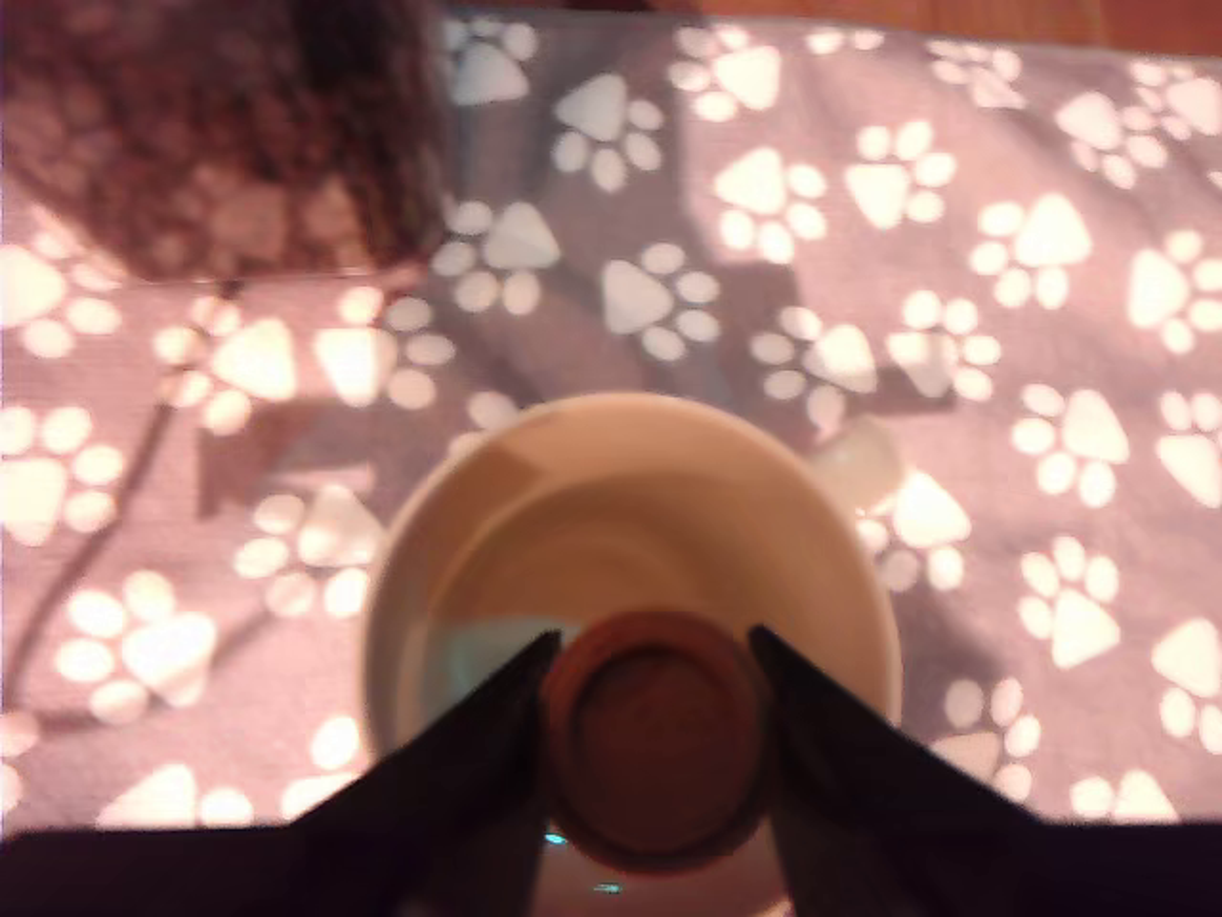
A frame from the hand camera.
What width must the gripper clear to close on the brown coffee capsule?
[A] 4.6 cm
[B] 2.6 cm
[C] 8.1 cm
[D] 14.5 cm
B
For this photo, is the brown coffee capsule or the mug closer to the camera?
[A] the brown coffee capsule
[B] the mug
A
